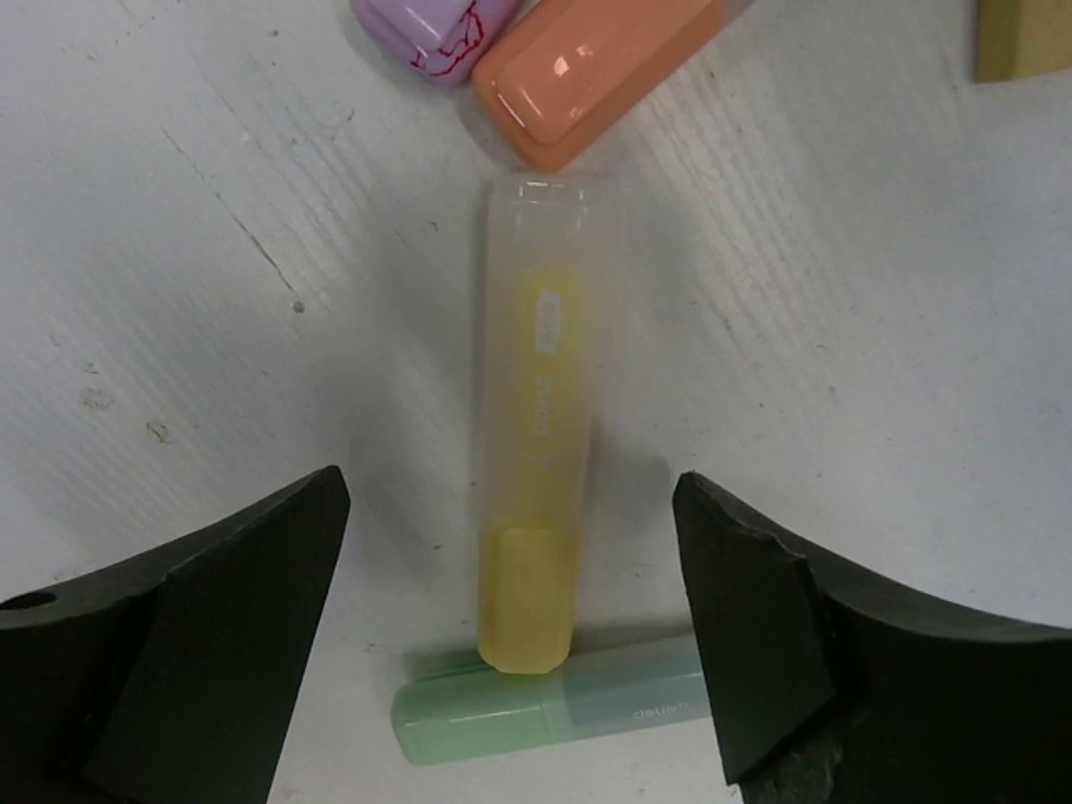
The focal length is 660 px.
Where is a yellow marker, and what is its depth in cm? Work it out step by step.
Position in the image: (536, 386)
Opposite edges: (477, 420), (592, 429)
Apparent size = sqrt((592 - 477)^2 + (429 - 420)^2) = 115 px
Physical size ≈ 2.6 cm
Distance = focal length * physical size / apparent size = 660 * 2.6 / 115 = 14.9 cm
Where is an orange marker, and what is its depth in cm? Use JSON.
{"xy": [587, 67], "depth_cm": 10.7}
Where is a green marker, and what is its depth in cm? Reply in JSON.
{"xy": [553, 712], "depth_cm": 16.7}
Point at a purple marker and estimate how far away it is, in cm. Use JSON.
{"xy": [427, 34], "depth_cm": 10.5}
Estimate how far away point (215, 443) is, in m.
0.155
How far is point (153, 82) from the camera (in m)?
0.124
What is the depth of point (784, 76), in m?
0.122
